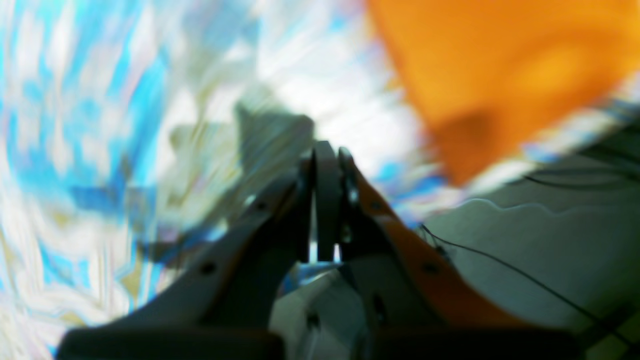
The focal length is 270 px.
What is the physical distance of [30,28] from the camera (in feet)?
0.369

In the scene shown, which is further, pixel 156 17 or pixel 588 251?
pixel 588 251

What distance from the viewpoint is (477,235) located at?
107.1 cm

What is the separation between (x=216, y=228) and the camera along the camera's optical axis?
15.8 centimetres

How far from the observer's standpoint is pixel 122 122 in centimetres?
13.1

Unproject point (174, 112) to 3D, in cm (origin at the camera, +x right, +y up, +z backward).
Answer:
(-7.4, 3.4, -13.2)

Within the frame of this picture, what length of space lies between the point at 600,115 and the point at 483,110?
0.077 m

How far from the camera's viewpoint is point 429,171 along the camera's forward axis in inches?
6.29

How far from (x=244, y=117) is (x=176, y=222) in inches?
2.87

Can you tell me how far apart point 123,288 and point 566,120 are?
0.286 metres

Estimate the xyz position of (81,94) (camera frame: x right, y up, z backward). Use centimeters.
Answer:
(-11.3, 4.1, -12.5)

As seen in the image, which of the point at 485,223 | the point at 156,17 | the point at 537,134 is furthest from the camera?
the point at 485,223

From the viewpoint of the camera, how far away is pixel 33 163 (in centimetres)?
13.4

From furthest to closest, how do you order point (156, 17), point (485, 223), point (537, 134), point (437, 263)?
point (485, 223)
point (537, 134)
point (156, 17)
point (437, 263)

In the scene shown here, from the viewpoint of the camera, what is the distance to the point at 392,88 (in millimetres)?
140

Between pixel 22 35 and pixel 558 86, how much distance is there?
0.263 m

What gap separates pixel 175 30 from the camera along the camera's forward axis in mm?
119

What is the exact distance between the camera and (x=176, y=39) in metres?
0.120

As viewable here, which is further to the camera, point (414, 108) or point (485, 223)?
point (485, 223)

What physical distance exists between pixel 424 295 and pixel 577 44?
0.172 meters

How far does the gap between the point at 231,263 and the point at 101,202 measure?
0.415ft

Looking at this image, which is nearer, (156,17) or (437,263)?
(437,263)

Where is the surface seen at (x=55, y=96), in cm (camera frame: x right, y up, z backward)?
(-12.5, 4.0, -12.4)
